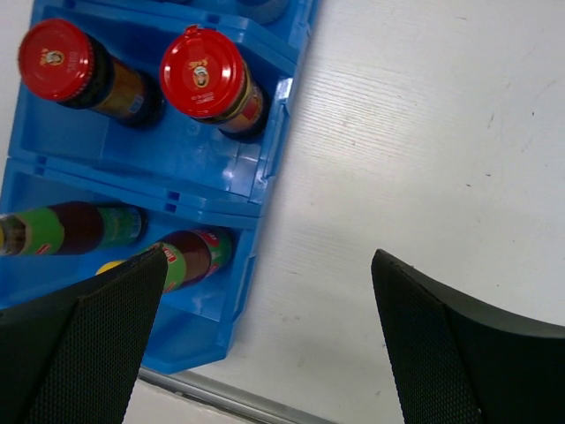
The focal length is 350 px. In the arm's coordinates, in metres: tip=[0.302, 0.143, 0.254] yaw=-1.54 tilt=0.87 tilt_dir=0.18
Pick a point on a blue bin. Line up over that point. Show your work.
Blue bin: at (195, 177)
Where the gripper would land: (314, 226)
Error right in the picture ≈ -0.141 m
Error up in the picture ≈ 0.055 m
Picture right, in the arm's axes = (cos(yaw), sin(yaw)) = (cos(-1.54), sin(-1.54)) = (0.031, -1.000)
Picture up, in the arm's axes = (-sin(yaw), cos(yaw)) = (1.000, 0.031)
Move = error right · picture right + error up · picture up = -0.141 · (0.031, -1.000) + 0.055 · (1.000, 0.031) = (0.051, 0.143) m
Goal = tip + move = (0.302, 0.143) + (0.051, 0.143) = (0.353, 0.286) m
Length of the move = √(0.051² + 0.143²) = 0.152 m
Already lined up (within 0.02 m)? 0.152 ≥ 0.02, so no
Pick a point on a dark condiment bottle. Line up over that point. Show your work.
Dark condiment bottle: at (73, 227)
Where the gripper would land: (314, 226)
Error right in the picture ≈ -0.204 m
Error up in the picture ≈ 0.001 m
Picture right, in the arm's axes = (cos(yaw), sin(yaw)) = (cos(-1.54), sin(-1.54)) = (0.031, -1.000)
Picture up, in the arm's axes = (-sin(yaw), cos(yaw)) = (1.000, 0.031)
Move = error right · picture right + error up · picture up = -0.204 · (0.031, -1.000) + 0.001 · (1.000, 0.031) = (-0.005, 0.204) m
Goal = tip + move = (0.302, 0.143) + (-0.005, 0.204) = (0.297, 0.347) m
Length of the move = √((-0.005)² + 0.204²) = 0.204 m
Already lined up (within 0.02 m)? 0.204 ≥ 0.02, so no
